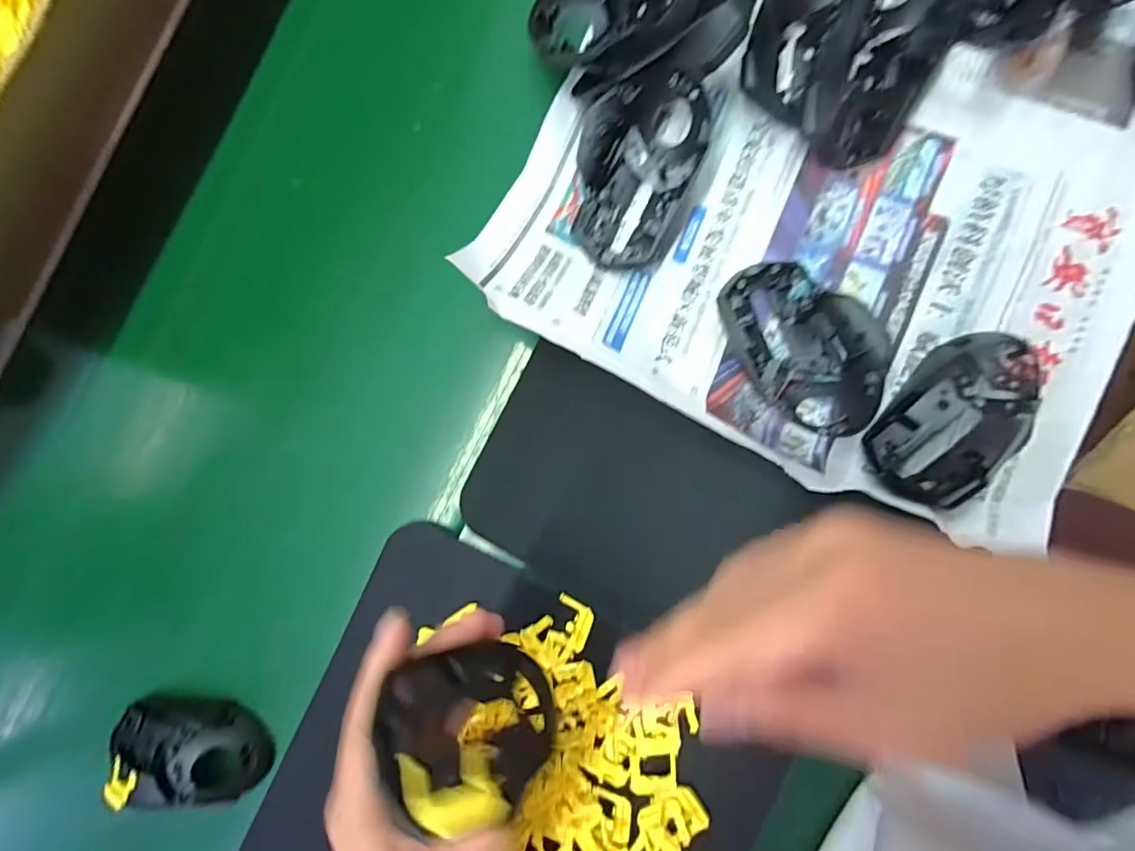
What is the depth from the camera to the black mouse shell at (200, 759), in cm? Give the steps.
Edge pixels: (108, 749), (276, 749)
True size parallel to the image plane ~ 11.5 cm
Size in pixels = 276 - 108 = 168 px
Focal length ~ 530 px
Depth = focal length * true size / size in pixels = 530 * 11.5 / 168 = 36.3 cm
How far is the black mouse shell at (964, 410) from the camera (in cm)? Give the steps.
Edge pixels: (1022, 339), (899, 497)
True size parallel to the image plane ~ 11.8 cm
Size in pixels = sqrt((1022 - 899)**2 + (497 - 339)**2) = 200 px
Depth = focal length * true size / size in pixels = 530 * 11.8 / 200 = 31.3 cm
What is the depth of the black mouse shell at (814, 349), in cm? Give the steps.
Edge pixels: (717, 297), (881, 398)
True size parallel to the image plane ~ 11.7 cm
Size in pixels = sqrt((881 - 717)**2 + (398 - 297)**2) = 193 px
Depth = focal length * true size / size in pixels = 530 * 11.7 / 193 = 32.1 cm
